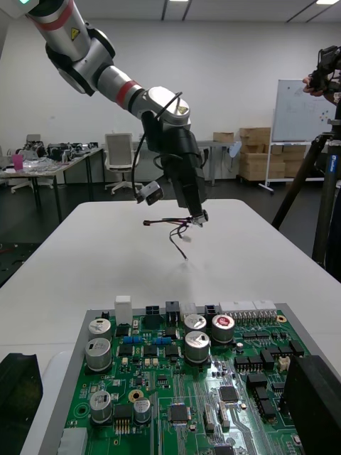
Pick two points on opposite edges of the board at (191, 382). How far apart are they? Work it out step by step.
True span ≈ 13.8 cm
Edges: (77, 382), (282, 382)
Span in the image = 282 - 77 = 205 px
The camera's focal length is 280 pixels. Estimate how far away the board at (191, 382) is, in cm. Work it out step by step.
Depth = focal length · true span / span in the image = 280 · 13.8 / 205 = 18.8 cm
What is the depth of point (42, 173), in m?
2.257
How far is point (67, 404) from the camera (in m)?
0.172
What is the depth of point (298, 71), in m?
4.619
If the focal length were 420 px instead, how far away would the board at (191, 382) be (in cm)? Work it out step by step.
Depth = focal length · true span / span in the image = 420 · 13.8 / 205 = 28.3 cm
